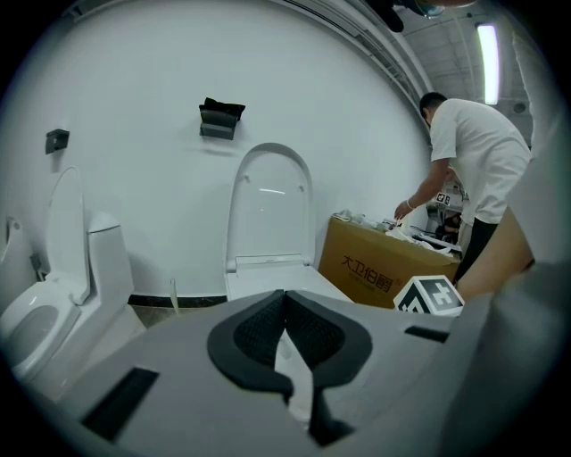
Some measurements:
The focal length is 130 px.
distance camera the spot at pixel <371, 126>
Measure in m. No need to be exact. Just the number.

0.99

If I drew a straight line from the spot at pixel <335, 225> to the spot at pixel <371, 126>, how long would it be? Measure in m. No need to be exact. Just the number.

1.06

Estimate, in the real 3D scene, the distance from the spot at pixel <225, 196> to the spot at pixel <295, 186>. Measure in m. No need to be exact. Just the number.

0.36

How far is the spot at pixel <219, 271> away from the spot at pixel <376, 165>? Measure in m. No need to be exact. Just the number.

1.59

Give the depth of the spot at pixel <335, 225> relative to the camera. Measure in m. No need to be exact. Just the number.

0.94

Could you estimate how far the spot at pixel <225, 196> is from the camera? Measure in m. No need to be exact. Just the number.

0.66

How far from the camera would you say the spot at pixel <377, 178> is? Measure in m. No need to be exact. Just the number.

1.14

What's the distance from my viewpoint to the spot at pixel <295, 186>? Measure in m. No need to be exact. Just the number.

0.62

